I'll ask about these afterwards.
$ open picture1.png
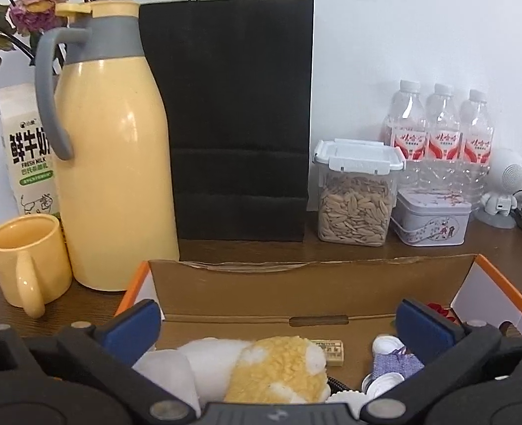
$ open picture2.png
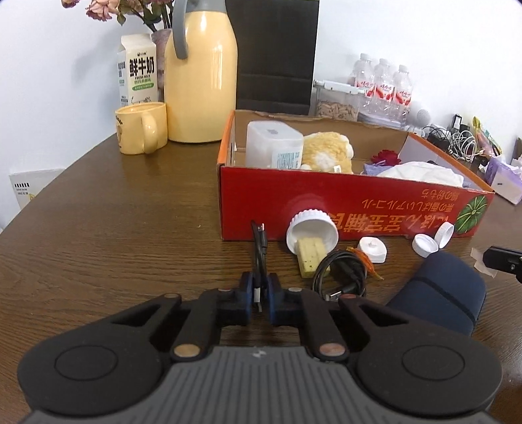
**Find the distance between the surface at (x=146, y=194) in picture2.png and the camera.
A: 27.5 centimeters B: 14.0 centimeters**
A

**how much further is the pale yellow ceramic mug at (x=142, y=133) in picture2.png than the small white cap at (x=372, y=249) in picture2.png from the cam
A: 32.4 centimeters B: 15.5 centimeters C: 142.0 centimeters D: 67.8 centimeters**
B

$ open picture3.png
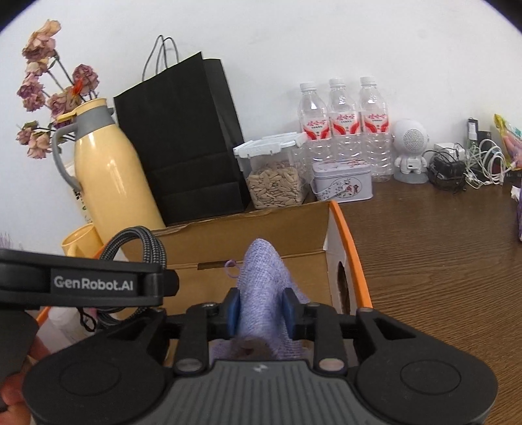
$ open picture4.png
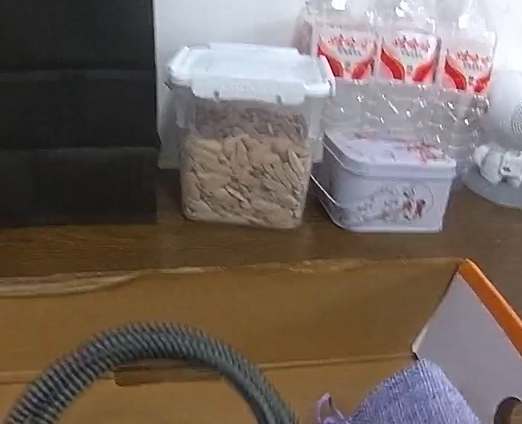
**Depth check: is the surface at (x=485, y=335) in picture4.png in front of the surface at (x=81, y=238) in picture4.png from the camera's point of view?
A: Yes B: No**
A

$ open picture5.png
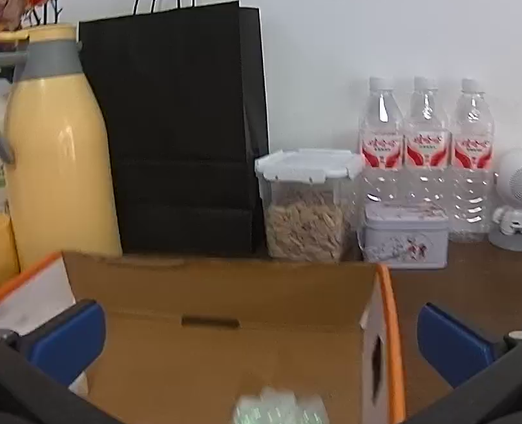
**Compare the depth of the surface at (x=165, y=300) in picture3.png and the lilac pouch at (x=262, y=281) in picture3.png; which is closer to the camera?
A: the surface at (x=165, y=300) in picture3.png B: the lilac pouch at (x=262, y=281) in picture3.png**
B

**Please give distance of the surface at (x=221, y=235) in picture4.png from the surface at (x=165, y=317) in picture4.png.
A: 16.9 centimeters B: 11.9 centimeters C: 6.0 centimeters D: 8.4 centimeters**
A

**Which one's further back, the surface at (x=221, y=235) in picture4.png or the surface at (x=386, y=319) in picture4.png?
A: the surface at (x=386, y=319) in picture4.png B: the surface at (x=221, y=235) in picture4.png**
B

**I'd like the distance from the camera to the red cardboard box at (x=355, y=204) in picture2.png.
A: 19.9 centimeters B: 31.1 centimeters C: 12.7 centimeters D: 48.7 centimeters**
A

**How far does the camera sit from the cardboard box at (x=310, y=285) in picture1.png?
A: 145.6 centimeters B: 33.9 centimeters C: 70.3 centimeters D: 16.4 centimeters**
B

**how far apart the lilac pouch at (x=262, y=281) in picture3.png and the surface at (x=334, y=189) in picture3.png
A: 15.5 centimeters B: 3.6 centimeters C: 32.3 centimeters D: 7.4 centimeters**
C

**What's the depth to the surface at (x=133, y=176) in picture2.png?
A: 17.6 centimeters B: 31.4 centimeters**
B

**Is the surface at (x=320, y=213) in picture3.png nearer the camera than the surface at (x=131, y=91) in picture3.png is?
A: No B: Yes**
B

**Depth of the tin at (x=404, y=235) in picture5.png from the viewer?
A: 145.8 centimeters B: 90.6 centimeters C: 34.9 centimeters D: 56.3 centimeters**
D

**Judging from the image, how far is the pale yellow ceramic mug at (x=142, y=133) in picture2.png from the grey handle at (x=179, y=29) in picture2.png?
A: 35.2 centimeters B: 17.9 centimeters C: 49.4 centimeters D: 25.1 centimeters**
B

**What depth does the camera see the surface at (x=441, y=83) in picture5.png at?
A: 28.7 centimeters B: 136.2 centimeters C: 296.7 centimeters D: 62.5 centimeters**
D

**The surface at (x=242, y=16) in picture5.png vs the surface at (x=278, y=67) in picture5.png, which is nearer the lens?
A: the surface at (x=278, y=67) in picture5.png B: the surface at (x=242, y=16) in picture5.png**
B

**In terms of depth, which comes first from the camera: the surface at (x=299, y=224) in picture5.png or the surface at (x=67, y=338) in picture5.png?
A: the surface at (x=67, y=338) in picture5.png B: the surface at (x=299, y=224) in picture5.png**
A

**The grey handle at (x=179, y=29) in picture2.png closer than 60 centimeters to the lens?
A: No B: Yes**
B

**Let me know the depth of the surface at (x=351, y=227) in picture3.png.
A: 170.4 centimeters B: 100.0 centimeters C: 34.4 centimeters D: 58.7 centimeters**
C

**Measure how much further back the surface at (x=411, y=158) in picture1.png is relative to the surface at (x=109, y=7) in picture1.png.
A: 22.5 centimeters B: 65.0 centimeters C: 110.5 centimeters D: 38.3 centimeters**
A

